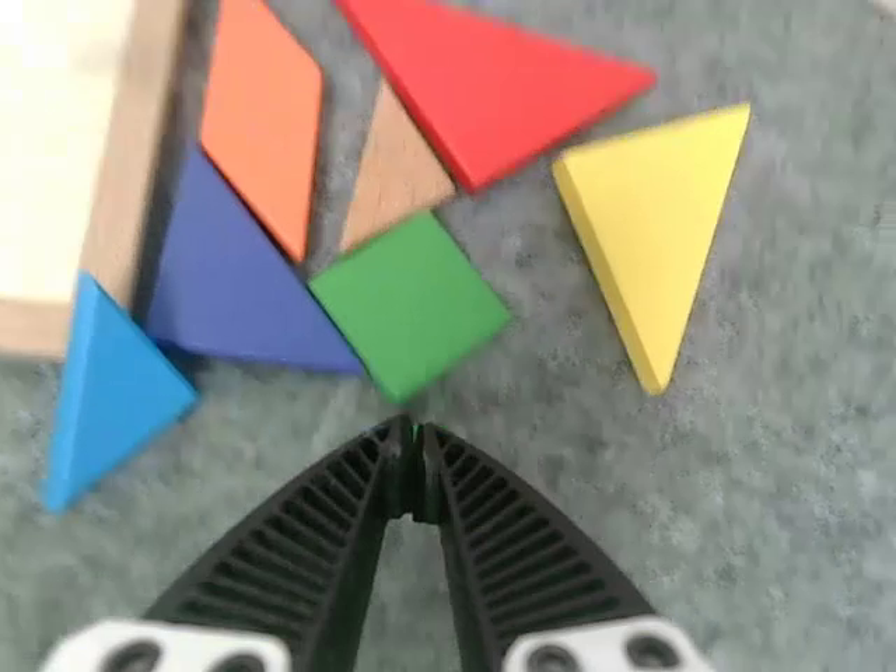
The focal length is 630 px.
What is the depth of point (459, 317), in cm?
15.0
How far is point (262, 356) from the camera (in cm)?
13.7
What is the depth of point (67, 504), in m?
0.122
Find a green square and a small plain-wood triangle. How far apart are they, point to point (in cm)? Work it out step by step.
Green square: pixel (409, 300), depth ≈ 14.8 cm
Small plain-wood triangle: pixel (392, 174), depth ≈ 15.4 cm
Difference in the image plane ≈ 3.1 cm
Depth difference = 15.4 − 14.8 = 0.6 cm
Distance = √(difference in the image plane² + depth difference²) = √(3.1² + 0.6²) = 3.2 cm
